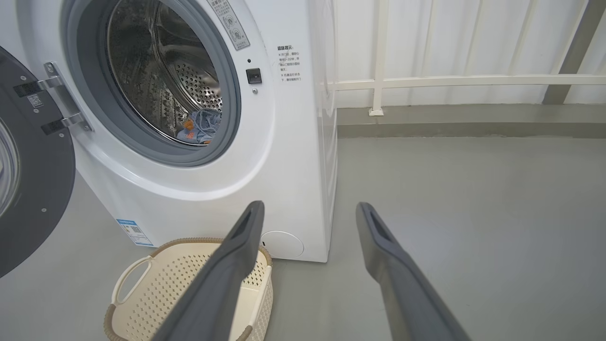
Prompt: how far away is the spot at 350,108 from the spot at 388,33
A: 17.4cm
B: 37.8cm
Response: B

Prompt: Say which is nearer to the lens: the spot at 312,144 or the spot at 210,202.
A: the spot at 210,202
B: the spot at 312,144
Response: B

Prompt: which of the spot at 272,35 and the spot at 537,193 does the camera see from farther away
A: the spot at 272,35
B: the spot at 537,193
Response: B

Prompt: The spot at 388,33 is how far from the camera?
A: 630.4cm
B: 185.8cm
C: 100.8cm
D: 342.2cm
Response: C

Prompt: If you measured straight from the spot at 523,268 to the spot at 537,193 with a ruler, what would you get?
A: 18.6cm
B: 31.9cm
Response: B

